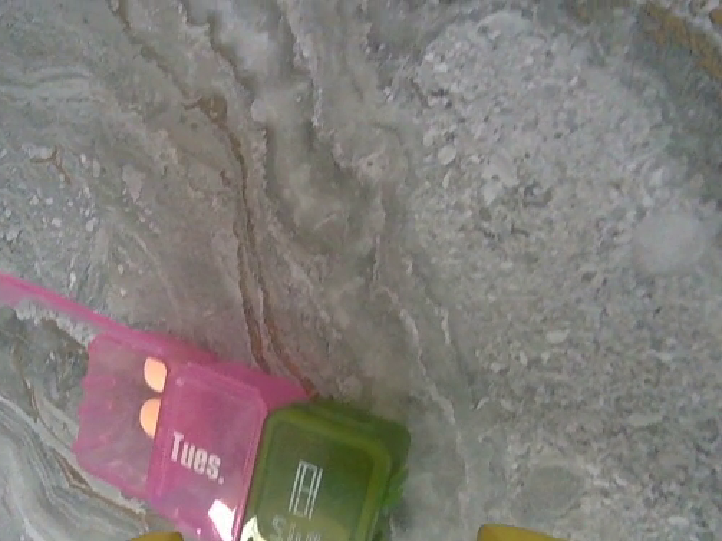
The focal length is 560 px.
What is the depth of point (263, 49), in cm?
14.2
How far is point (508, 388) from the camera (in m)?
0.12
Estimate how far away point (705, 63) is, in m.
0.10
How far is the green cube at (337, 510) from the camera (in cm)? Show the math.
Physical span ~ 3.0 cm
Endpoints: (251, 489), (386, 522)
Apparent span = sqrt((386 - 251)**2 + (522 - 489)**2) = 139 px
Distance from the camera = focal length * physical span / apparent span = 560 * 3.0 / 139 = 12.1 cm
